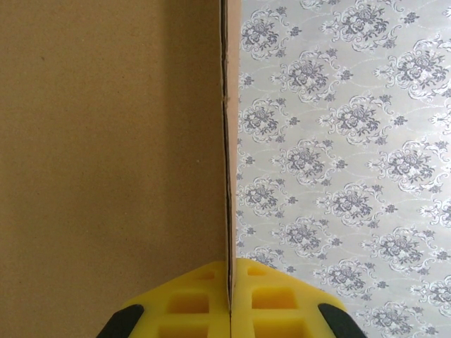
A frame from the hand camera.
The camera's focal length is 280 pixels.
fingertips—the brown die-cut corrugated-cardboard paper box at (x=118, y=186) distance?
About 6.3 cm from the brown die-cut corrugated-cardboard paper box at (x=118, y=186).
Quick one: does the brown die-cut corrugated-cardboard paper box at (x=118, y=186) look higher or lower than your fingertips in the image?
The brown die-cut corrugated-cardboard paper box at (x=118, y=186) is higher in the image.
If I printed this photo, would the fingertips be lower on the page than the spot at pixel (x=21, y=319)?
No.
